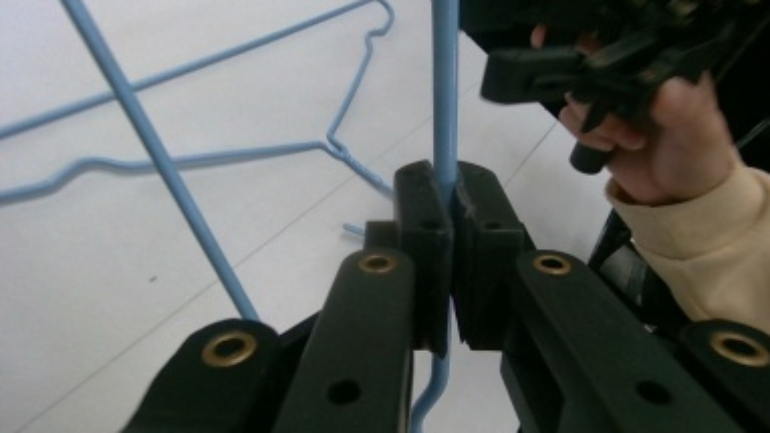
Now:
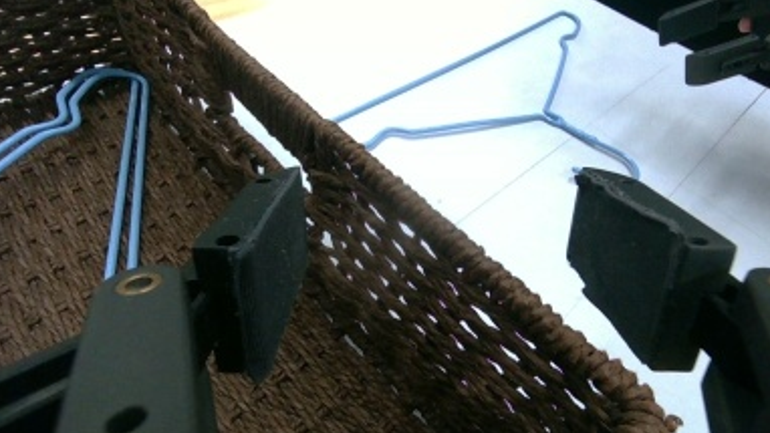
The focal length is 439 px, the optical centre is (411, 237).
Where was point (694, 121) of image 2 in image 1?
[488, 157]
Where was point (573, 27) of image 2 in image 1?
[385, 18]
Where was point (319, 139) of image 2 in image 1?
out of view
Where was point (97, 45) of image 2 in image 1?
out of view
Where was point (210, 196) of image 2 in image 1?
out of view
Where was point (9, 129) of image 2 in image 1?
out of view
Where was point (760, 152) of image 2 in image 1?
[540, 196]
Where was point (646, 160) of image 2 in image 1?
hidden
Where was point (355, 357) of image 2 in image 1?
out of view
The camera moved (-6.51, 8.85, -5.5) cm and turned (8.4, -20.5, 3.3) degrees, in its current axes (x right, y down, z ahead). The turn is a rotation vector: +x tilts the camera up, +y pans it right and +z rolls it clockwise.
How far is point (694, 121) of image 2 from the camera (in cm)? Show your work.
In image 1: (488, 157)
Lens distortion: small
Without the rotation = (488, 157) rotated by (-8.4, 20.5, -3.3) degrees = (662, 207)
Disparity in y = 207 − 121 = 86 px
Pixels from centre = 207 − 237 = -30 px
Depth = (focal length × move down − pixels from centre × move ahead) ÷ disparity = (439 × 8.85 − (-30) × (-5.5)) ÷ 86 = (3885.15 − 165) ÷ 86 = 3720.15 ÷ 86 = 43.3 cm
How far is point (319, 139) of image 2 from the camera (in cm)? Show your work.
In image 1: out of view, so can't triangulate
Depth by eye ≈ 16.9 cm
